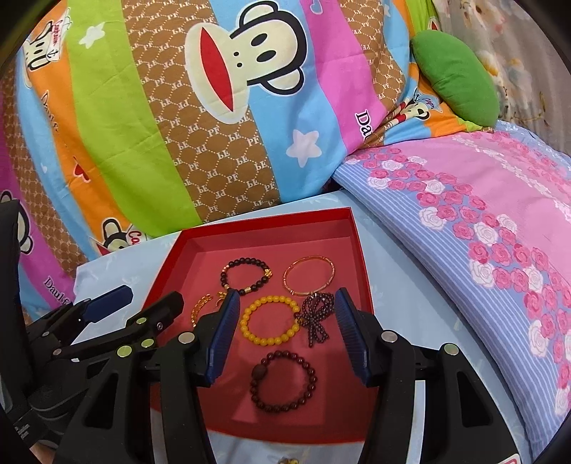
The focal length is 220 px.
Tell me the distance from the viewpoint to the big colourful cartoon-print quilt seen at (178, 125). 268 millimetres
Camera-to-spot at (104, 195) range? 301 millimetres
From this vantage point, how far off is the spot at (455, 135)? 374 millimetres
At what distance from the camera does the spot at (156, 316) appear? 116 millimetres
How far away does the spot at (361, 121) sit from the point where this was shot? 340 millimetres
